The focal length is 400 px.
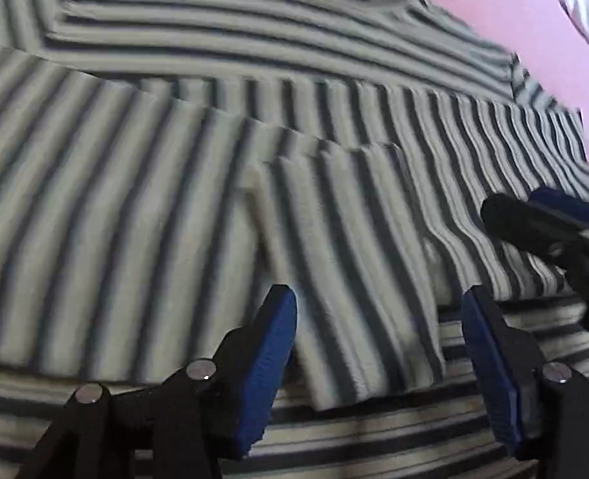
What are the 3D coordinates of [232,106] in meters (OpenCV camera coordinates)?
(-0.031, -0.062, 0.181)

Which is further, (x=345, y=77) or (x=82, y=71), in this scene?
(x=345, y=77)

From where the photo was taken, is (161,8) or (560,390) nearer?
(560,390)

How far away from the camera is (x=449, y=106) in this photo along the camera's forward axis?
22.7 centimetres

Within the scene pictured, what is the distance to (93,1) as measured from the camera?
0.581 feet

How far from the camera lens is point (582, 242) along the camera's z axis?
0.104m

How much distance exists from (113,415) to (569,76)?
1.570ft

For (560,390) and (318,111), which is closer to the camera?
(560,390)

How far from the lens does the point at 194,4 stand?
0.645ft

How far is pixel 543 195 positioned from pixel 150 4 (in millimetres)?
232

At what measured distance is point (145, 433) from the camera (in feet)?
0.243

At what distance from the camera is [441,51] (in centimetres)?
25.2

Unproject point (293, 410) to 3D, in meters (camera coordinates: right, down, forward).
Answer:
(-0.003, 0.065, 0.141)

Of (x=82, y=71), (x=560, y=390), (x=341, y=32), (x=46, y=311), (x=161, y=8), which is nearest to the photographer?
(x=560, y=390)

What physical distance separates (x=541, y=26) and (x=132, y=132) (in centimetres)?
46.3

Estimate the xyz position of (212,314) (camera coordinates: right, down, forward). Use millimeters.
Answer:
(-31, 28, 144)

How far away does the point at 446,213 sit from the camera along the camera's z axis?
7.44 inches

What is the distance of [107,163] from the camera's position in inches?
6.04

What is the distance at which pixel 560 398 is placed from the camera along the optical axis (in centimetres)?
6.2

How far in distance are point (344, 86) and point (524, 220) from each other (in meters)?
0.125

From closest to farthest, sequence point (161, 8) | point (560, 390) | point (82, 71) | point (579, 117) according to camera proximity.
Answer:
1. point (560, 390)
2. point (82, 71)
3. point (161, 8)
4. point (579, 117)

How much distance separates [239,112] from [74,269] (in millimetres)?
103

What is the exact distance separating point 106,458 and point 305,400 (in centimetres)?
9.1
